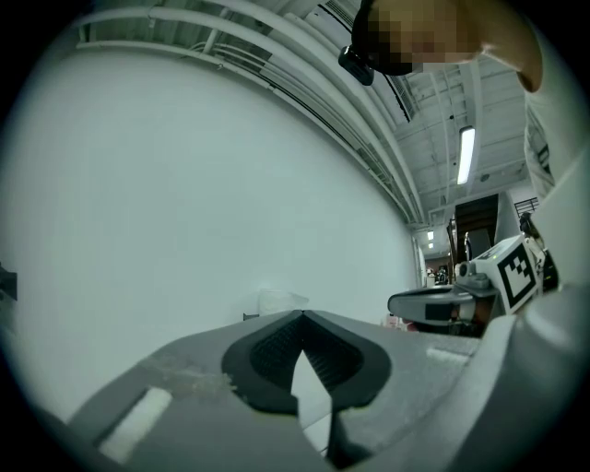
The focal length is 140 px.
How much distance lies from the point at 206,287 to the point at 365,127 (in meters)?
1.85

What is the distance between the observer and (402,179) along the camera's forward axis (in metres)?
1.88

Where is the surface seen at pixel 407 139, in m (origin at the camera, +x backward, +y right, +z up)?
(-1.374, 1.521, 1.340)

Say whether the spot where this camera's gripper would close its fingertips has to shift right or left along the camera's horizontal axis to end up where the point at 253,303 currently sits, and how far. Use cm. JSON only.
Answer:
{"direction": "left", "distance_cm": 17.1}

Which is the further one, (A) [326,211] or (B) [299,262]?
(A) [326,211]

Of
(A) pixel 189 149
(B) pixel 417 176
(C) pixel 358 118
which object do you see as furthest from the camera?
(B) pixel 417 176

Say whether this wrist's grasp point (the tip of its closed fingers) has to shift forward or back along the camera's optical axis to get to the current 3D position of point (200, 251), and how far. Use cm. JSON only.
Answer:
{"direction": "forward", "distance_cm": 30.5}

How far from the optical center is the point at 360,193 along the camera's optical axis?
139.7 centimetres

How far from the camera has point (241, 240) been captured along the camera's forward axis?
1.689 ft

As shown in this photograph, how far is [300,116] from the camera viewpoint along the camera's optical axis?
3.481 ft

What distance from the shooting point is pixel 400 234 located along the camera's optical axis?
224.8cm

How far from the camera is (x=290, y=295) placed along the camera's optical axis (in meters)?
0.48

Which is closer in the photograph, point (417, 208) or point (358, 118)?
point (358, 118)

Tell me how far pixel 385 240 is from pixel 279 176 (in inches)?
60.34

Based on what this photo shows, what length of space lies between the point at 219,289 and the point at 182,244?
7.61 inches

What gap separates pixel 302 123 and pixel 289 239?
3.610ft

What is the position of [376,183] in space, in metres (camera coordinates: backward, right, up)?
(-1.939, 1.249, 0.837)

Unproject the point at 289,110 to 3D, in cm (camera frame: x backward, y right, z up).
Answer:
(-97.9, -6.2, 112.5)

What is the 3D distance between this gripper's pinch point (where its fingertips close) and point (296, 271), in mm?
546

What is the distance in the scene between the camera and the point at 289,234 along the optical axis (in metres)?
0.67

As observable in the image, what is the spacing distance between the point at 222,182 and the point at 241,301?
478 millimetres

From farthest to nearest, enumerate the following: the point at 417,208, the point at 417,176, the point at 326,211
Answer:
the point at 417,208
the point at 417,176
the point at 326,211

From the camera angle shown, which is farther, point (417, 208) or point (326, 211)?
point (417, 208)

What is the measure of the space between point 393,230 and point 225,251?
90.20 inches

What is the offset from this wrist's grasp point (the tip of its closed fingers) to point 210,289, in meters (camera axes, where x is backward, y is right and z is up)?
(-0.297, -0.296, -0.121)

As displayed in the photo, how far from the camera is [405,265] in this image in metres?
2.10

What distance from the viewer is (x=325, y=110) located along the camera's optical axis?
103.3 centimetres
